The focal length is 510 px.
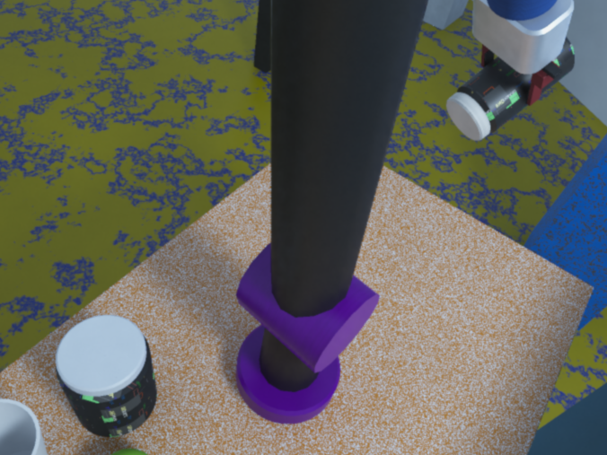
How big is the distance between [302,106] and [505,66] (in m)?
0.403

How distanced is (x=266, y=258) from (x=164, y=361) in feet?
0.795

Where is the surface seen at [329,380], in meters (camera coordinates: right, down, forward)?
(0.032, 0.182, 0.601)

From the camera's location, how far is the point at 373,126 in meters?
0.268

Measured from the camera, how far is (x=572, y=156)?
7.369 ft

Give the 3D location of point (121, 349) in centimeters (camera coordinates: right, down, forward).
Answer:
(-17.8, 12.0, 49.5)

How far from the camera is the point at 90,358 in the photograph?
0.484 meters

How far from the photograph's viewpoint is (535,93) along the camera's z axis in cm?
56.0

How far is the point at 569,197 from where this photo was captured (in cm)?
140.1

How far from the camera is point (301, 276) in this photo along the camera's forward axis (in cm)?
39.4

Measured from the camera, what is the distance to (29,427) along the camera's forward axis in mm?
491

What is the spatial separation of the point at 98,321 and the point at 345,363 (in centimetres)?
31.0

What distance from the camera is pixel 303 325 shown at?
452 mm

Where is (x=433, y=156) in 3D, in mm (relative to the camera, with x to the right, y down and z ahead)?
(535, -292, 2098)

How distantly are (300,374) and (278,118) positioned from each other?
34.6 centimetres

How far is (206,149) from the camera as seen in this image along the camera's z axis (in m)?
1.920
